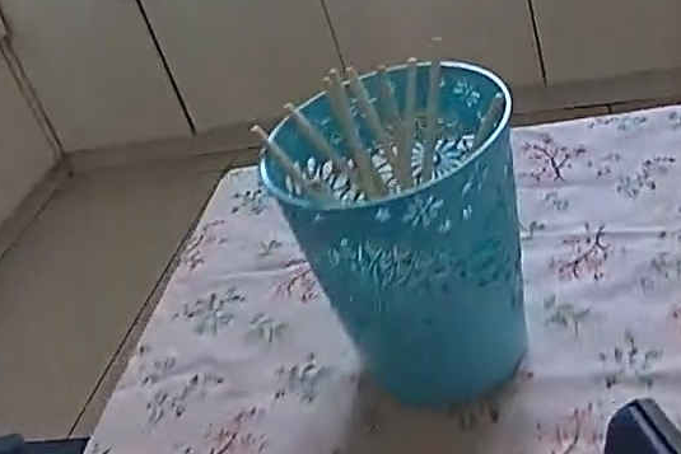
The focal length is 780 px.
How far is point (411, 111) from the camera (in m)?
0.431
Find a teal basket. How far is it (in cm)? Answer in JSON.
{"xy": [419, 271], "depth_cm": 36.1}
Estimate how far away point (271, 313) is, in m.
0.539
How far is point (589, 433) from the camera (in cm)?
37.4
